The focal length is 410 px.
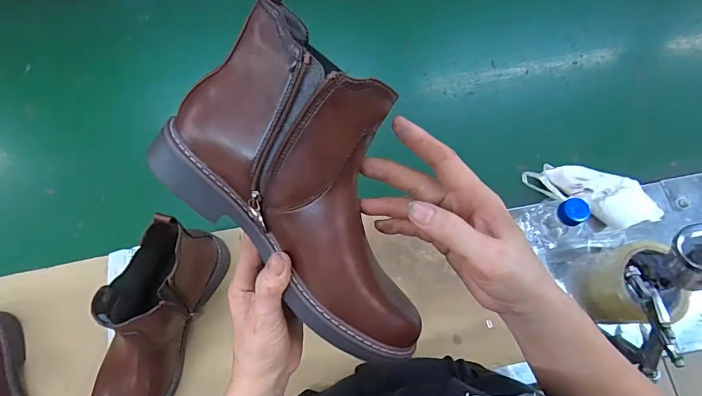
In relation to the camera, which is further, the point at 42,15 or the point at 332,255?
the point at 42,15

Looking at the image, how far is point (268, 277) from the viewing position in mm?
301

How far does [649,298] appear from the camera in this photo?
1.603 feet

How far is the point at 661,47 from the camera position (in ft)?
2.44

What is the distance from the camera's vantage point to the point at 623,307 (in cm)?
51.7

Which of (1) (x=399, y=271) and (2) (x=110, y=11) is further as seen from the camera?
(2) (x=110, y=11)

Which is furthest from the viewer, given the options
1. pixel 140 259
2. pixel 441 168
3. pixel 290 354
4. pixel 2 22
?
pixel 2 22

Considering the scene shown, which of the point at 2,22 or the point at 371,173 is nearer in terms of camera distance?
the point at 371,173

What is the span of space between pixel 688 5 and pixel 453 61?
0.49m

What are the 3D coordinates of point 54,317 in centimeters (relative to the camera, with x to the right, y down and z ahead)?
(-40.4, 16.1, 56.2)

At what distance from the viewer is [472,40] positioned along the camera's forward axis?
727 mm

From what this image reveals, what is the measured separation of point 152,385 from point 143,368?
0.082 feet

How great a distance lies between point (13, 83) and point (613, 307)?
98.9 centimetres

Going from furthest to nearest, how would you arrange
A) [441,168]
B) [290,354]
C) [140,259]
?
1. [140,259]
2. [290,354]
3. [441,168]

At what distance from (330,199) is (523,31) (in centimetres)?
64.2

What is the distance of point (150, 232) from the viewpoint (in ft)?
1.43

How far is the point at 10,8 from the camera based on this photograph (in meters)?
0.74

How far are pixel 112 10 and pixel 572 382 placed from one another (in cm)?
88.6

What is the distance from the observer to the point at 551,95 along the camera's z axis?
0.71 metres

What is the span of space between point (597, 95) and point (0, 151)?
102.8cm

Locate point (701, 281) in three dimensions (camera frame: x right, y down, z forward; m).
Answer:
(0.379, 0.089, 0.446)

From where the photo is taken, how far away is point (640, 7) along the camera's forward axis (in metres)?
0.79

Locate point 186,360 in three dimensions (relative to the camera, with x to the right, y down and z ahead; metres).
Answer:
(-0.218, 0.215, 0.550)
